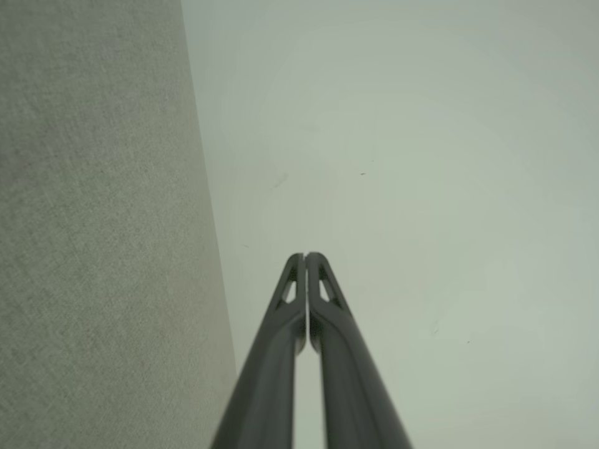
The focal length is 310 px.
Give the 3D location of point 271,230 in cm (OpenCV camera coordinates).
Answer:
(-6.3, 1.2, 65.4)

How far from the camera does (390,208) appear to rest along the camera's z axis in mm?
615

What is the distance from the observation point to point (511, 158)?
0.543 m

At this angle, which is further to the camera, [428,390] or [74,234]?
[428,390]

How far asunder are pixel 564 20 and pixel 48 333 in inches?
27.24

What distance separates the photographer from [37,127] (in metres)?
0.130

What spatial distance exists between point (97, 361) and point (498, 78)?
0.622 m

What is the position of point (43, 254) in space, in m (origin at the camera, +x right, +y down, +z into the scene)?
(-0.117, 0.014, 0.136)

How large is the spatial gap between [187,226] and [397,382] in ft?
2.672

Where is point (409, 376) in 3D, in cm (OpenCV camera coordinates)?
(30.1, 41.8, 84.9)

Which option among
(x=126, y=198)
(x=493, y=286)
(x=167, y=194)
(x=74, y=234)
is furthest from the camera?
(x=493, y=286)

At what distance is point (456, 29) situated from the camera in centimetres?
45.2

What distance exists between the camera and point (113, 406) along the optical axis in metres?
0.186

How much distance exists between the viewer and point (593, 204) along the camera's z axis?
554mm

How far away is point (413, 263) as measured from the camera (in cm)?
67.1

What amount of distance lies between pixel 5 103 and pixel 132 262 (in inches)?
4.47

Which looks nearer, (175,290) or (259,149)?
(175,290)

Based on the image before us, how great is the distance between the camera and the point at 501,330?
746mm

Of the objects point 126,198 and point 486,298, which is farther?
point 486,298

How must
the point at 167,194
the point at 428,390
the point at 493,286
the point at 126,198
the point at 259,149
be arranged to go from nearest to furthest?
the point at 126,198, the point at 167,194, the point at 259,149, the point at 493,286, the point at 428,390

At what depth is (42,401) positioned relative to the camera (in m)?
0.137

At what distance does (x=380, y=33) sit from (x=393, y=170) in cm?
23.1

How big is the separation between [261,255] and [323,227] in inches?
6.13
